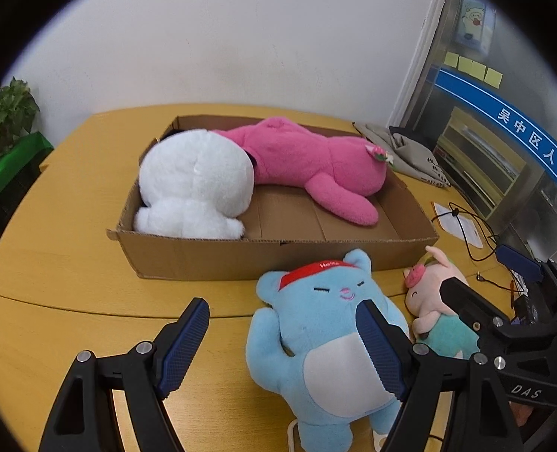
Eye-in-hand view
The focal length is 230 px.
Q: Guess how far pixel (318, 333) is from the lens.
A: Somewhere near 17.5 centimeters.
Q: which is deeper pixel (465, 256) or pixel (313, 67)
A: Pixel (313, 67), by depth.
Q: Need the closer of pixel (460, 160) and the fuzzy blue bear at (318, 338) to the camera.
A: Looks like the fuzzy blue bear at (318, 338).
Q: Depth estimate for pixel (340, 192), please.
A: Close to 37.5 centimeters.
